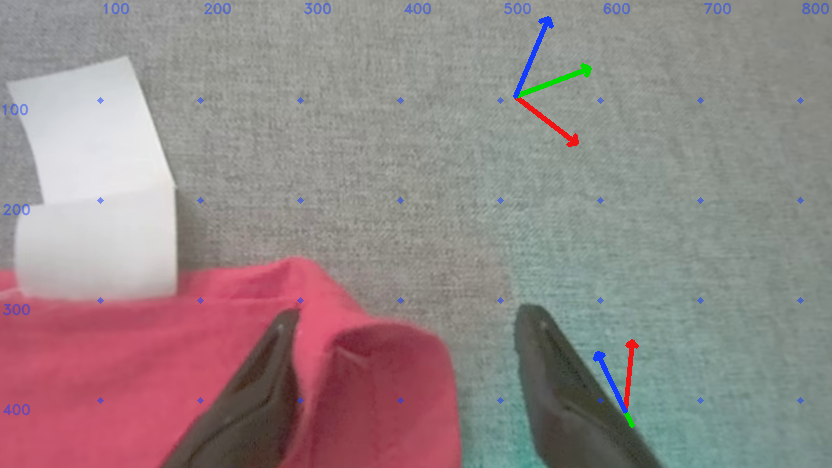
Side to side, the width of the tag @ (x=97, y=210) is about 1 inch.
